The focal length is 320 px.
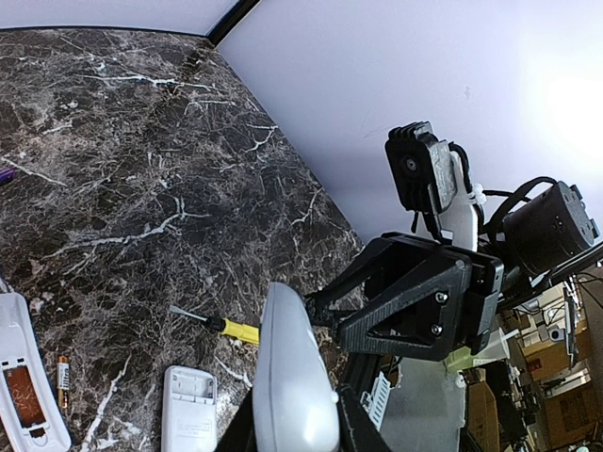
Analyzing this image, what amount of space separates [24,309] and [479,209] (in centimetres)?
34.3

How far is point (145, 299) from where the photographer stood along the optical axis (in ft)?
0.982

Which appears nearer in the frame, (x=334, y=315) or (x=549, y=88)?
(x=334, y=315)

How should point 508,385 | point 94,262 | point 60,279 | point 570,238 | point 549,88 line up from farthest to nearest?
1. point 508,385
2. point 549,88
3. point 94,262
4. point 60,279
5. point 570,238

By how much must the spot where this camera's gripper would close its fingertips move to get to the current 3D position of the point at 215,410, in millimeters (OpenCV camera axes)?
(-78, 124, 182)

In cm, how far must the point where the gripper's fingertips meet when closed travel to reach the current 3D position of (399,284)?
9.7

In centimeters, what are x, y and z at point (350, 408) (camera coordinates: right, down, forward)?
(1.5, 4.7, 7.5)

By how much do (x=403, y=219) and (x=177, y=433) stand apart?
67.1 cm

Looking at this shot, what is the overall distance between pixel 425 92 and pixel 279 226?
44.0cm

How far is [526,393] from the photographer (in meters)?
2.931

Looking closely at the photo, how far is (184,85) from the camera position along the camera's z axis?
523 mm

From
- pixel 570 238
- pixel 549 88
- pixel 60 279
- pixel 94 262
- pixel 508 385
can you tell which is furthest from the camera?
pixel 508 385

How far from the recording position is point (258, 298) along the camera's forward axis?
42.0cm

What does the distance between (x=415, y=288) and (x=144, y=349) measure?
0.249m

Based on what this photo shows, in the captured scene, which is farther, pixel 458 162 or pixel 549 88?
pixel 549 88

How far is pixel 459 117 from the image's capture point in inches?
24.30

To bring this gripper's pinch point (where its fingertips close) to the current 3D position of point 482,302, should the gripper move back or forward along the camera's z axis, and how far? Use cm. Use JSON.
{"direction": "forward", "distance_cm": 7.4}

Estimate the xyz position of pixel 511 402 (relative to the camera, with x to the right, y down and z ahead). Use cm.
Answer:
(223.1, 179.6, 245.0)

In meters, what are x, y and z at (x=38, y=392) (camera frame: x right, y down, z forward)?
(-0.190, 0.123, 0.166)

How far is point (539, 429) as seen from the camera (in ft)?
8.289

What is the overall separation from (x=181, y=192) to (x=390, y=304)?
12.83 inches

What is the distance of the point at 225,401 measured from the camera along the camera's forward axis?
1.001 feet

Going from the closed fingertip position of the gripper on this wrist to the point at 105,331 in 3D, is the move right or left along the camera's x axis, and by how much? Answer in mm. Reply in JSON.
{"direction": "left", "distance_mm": 174}

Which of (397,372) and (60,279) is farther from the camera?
(397,372)

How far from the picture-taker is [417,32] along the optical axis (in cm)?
58.3

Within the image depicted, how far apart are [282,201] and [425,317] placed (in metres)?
0.424

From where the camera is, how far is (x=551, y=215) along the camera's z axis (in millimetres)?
178
